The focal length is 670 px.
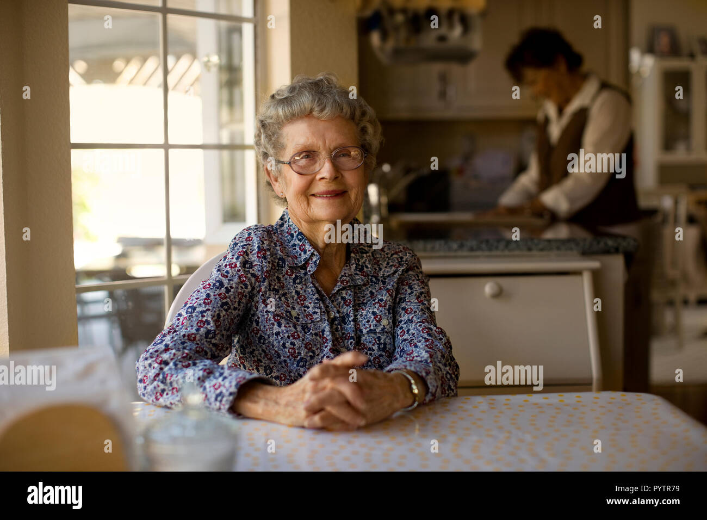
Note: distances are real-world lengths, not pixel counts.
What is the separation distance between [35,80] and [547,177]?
2651 mm

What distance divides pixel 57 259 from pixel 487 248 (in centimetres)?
129

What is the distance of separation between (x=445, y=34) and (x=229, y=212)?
1554mm

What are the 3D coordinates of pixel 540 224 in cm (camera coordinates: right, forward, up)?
(84, 301, 16)

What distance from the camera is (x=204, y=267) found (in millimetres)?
1475

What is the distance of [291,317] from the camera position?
1.32 m

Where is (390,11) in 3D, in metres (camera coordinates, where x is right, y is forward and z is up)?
(0.18, 3.29, 1.22)

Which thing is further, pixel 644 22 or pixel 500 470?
pixel 644 22

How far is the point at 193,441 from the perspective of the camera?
59cm

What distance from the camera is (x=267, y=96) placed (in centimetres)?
157

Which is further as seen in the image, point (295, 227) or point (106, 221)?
point (106, 221)

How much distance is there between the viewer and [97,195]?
2.09 meters

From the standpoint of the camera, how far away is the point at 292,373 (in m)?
1.31

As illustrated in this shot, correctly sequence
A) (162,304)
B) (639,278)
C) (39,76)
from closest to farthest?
(39,76) → (162,304) → (639,278)

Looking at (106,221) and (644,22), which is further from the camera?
(644,22)

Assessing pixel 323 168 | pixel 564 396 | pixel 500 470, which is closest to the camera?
pixel 500 470

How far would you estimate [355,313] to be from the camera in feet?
4.49

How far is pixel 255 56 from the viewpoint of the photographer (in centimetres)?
242

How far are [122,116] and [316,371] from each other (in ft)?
4.81

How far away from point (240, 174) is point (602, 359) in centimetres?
138

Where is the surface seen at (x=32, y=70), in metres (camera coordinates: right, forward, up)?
(-0.90, 1.89, 0.53)

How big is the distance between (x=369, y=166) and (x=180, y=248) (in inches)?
40.2

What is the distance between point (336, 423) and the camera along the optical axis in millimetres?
938
